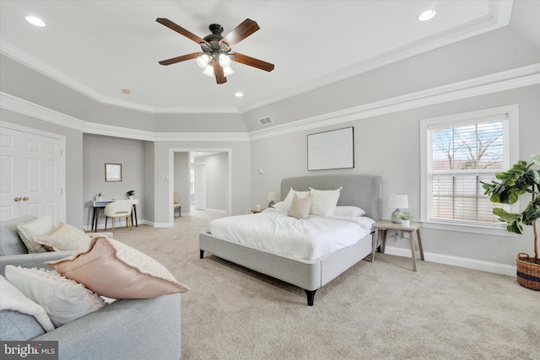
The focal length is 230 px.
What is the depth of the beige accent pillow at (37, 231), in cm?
180.5
